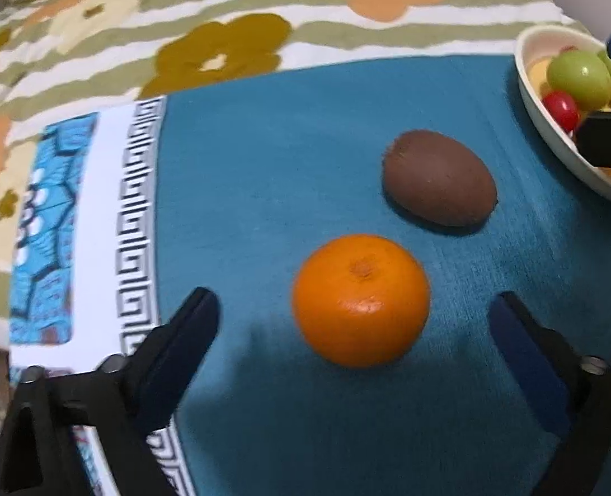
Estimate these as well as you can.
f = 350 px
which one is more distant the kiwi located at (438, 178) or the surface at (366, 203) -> surface at (366, 203)
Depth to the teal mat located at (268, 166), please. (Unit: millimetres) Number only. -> 204
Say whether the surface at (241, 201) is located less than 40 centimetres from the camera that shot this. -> Yes
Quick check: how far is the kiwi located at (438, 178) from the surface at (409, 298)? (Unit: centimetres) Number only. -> 6.4
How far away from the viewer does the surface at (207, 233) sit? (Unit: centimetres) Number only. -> 19.0
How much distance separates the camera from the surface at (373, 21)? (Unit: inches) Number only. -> 20.8
